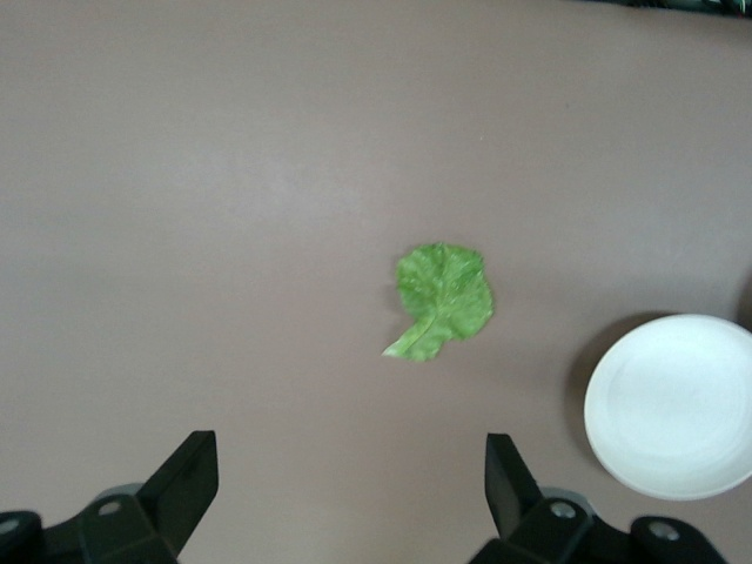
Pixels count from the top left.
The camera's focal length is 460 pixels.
Lining up with the lettuce — what's the left/right and up/down move for the gripper? No need to be exact.
Answer: 89 mm right and 13 mm up, then it's aligned.
Compute the distance along the gripper's forward axis from the finger tips to the lettuce. No need to be exact.
Answer: 408 mm along the approach axis.
